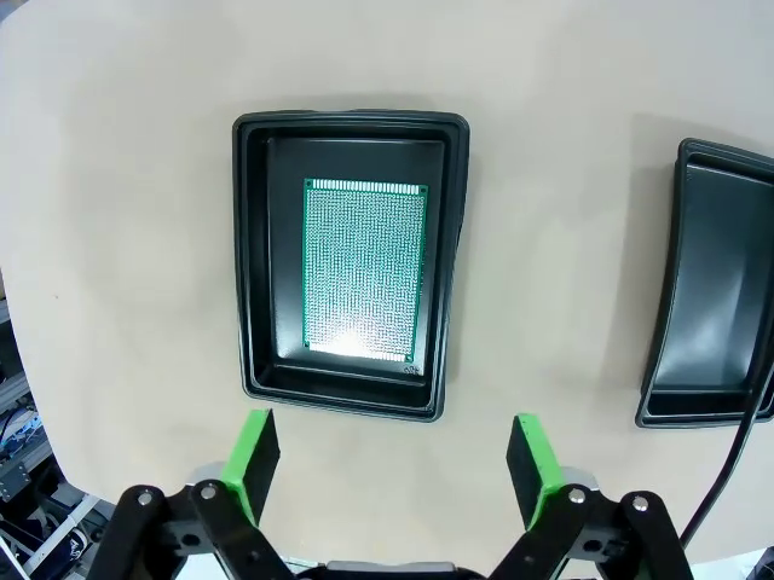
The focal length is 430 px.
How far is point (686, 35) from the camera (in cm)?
19.6
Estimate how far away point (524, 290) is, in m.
0.270
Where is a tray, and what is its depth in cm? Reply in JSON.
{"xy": [371, 169], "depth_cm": 26.1}
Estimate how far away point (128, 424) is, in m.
0.369
